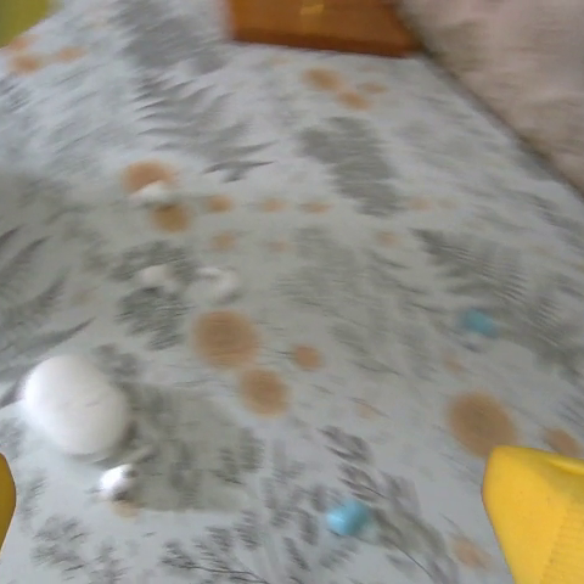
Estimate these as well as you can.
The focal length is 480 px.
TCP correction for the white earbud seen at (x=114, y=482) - 6.5 cm to the left / 11.5 cm down
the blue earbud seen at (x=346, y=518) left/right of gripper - right
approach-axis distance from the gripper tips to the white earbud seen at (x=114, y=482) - 10.5 cm
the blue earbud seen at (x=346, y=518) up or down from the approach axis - down
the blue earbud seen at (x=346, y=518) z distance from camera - 24.5 cm
